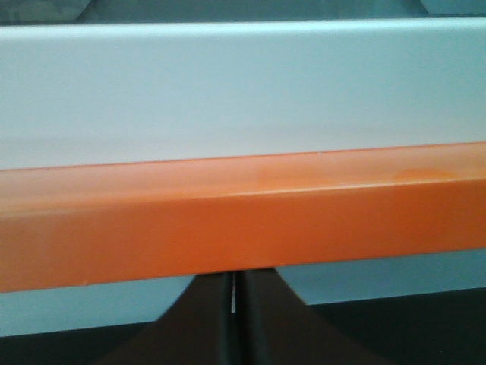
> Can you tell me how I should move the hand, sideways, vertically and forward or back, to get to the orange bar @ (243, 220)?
Head 1 mm right, 28 mm up and 24 mm back.
